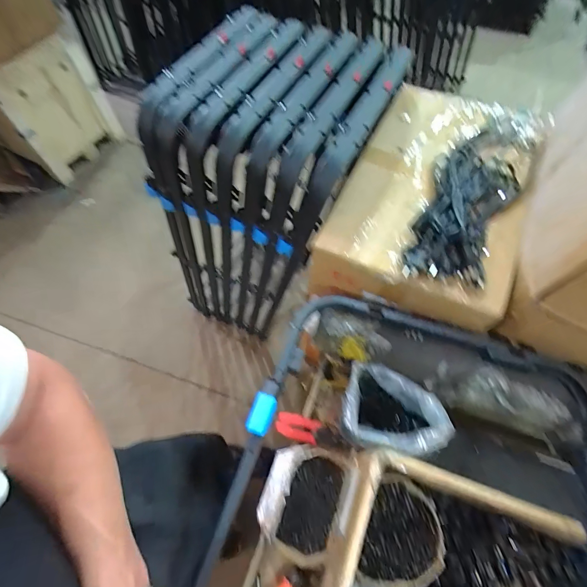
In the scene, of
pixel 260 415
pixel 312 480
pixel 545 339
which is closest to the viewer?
pixel 260 415

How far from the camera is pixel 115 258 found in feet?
6.165

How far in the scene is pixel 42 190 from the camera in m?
1.988

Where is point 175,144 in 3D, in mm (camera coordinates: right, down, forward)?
(-259, -326, 725)

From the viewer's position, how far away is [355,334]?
618 mm

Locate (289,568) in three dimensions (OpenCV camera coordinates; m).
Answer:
(-0.006, 0.499, 0.604)

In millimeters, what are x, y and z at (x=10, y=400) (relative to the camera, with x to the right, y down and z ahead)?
(-253, 96, 297)

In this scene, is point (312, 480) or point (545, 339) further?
point (312, 480)

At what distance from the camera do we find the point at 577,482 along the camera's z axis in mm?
693

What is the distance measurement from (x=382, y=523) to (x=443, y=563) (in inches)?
4.06

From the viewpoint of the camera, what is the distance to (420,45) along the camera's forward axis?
186.1 centimetres

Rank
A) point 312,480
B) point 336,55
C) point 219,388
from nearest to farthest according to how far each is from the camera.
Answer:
1. point 312,480
2. point 336,55
3. point 219,388

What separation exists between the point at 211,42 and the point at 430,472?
95.0 cm

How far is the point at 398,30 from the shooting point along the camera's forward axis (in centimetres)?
178.0

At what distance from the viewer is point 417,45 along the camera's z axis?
186.9cm

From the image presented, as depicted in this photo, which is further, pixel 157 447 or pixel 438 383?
pixel 157 447

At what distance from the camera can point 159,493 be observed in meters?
0.591

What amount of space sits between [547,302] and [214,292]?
1.253 m

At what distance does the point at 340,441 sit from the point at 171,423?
0.932m

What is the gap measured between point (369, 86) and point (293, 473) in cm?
73.7

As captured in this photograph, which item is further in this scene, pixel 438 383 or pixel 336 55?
pixel 336 55

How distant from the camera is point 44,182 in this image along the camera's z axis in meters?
1.991

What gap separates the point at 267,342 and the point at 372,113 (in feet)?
3.413
